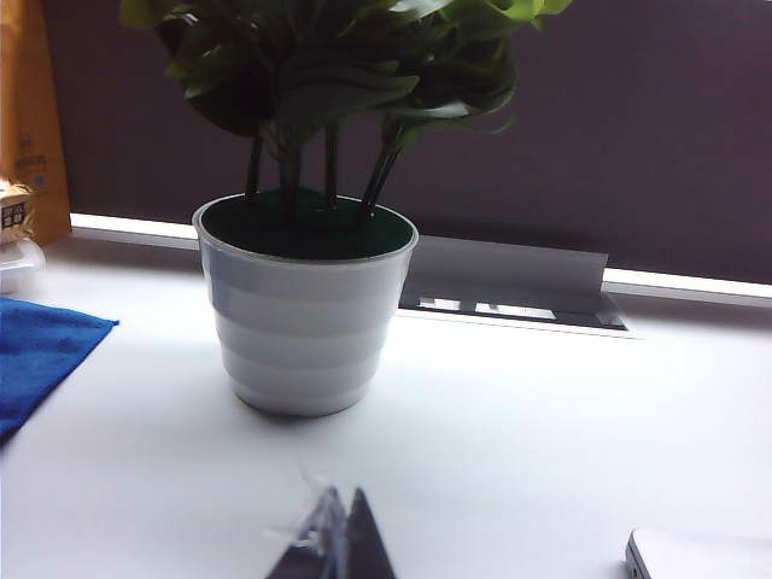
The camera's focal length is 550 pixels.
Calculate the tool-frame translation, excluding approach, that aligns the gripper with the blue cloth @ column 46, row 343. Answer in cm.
It's 27.6 cm left and 17.3 cm down.
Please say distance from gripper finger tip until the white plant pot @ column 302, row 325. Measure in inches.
10.5 in away.
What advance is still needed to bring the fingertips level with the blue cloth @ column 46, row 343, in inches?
Approx. 11.9 in.
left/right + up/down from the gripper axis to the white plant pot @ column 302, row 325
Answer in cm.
It's 5.4 cm left and 11.3 cm down.
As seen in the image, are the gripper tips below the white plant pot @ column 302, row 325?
Yes.
